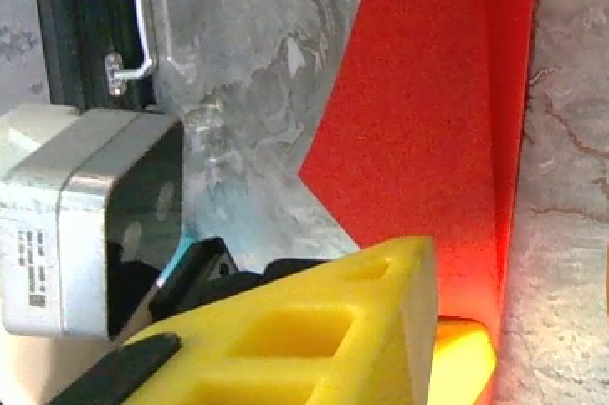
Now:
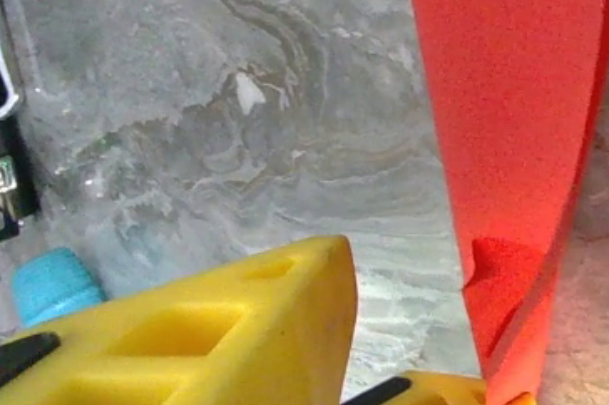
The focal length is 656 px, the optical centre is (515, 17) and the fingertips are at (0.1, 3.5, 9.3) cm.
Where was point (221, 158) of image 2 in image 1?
[275, 119]
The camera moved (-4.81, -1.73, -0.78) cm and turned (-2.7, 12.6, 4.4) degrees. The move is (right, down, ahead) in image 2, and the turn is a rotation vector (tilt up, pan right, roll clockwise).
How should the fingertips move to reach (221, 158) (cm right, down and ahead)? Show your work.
Same point in image 1: (275, 119)
Lens distortion: small
With the camera's turn undone = (275, 119) rotated by (2.7, -12.6, -4.4) degrees = (105, 123)
Parallax in x = 105 - 221 = -116 px
Pixels from centre = 105 - 515 = -410 px
Depth = (focal length * move right - pixels from centre * move ahead) / parallax = (656 * (-4.81) - (-410) * (-0.78)) / (-116) = (-3155.36 - 319.8) / (-116) = -3475.16 / (-116) = 30.0 cm
Right of the camera: about -13.6 cm
Down from the camera: about 6.5 cm
Offset = (right, down, depth) - fingertips = (-13.6, 6.5, 30.0) - (0.1, 3.5, 9.3) = (-13.7, 3.0, 20.7) cm
Would closing now pinch that exact spot? no
